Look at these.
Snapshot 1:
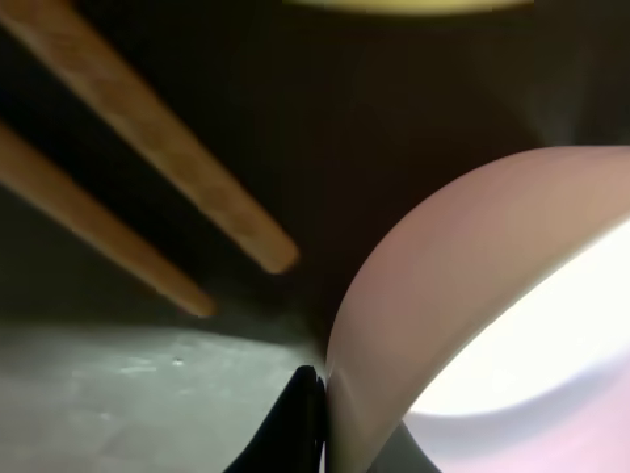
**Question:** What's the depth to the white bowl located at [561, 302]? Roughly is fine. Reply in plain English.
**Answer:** I'd estimate 12 cm.

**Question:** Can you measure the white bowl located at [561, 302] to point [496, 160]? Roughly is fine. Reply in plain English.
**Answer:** I'd say 5 cm.

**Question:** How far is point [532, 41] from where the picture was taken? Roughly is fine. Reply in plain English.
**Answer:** That's 9 cm.

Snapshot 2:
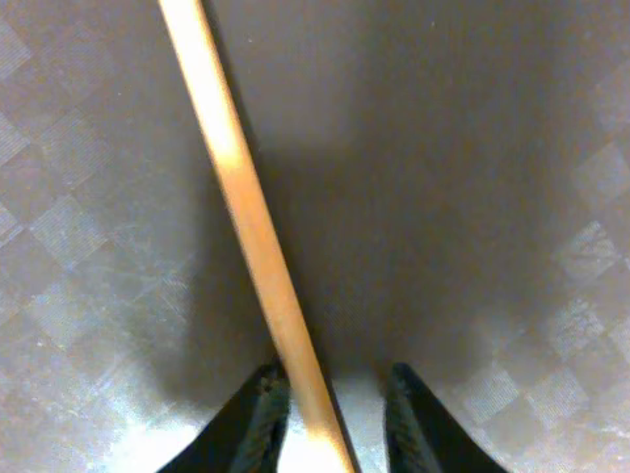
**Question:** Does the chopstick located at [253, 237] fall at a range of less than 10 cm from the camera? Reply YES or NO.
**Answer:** YES

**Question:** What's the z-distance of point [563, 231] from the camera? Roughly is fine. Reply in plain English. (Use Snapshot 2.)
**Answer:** Depth: 9 cm.

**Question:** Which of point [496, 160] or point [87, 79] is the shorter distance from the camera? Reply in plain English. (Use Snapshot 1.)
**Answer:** Closer: point [87, 79]

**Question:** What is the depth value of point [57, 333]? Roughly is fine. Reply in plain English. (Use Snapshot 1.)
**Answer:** Estimated at 8 cm.

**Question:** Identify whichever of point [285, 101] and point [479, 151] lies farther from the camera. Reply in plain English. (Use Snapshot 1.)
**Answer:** Point [479, 151] is further.

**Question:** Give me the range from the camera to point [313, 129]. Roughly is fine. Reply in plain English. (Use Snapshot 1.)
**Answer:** The camera is 8 cm from point [313, 129].

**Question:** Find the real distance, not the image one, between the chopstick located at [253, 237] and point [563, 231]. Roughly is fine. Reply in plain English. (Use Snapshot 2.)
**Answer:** Around 7 cm.

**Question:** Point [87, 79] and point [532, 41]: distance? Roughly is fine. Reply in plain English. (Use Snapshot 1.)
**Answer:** Around 8 cm.

